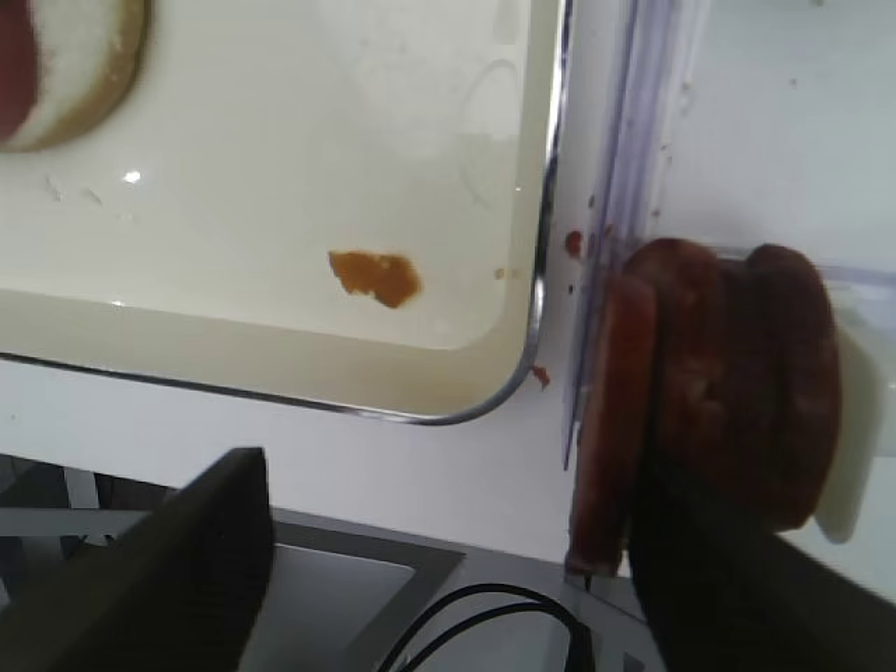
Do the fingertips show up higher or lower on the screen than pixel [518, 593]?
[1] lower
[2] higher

[2] higher

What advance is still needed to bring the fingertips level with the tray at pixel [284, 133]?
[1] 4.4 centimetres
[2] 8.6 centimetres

[2] 8.6 centimetres

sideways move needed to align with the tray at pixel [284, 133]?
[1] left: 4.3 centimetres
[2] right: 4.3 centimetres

[1] left: 4.3 centimetres

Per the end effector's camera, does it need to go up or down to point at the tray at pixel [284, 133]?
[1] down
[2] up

[2] up

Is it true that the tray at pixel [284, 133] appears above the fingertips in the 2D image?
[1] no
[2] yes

[2] yes

